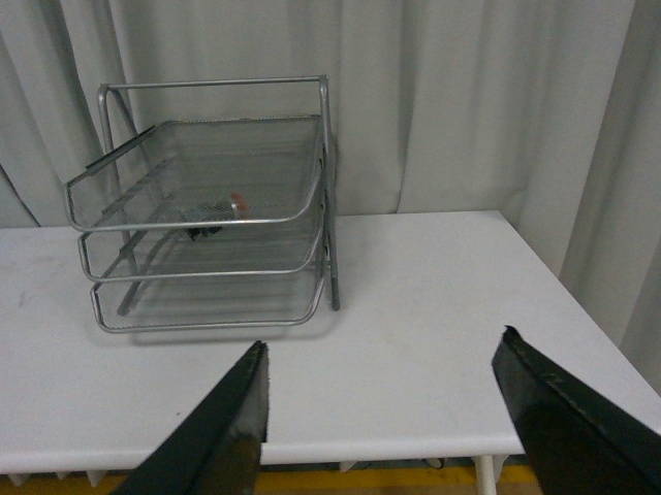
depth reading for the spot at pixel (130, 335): 19.7 inches
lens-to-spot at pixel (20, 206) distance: 29.0 inches
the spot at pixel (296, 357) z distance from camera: 18.2 inches
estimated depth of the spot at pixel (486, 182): 28.6 inches
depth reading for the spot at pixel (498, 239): 26.5 inches
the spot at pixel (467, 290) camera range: 22.1 inches
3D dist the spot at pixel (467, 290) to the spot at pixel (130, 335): 17.3 inches
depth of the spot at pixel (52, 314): 21.2 inches
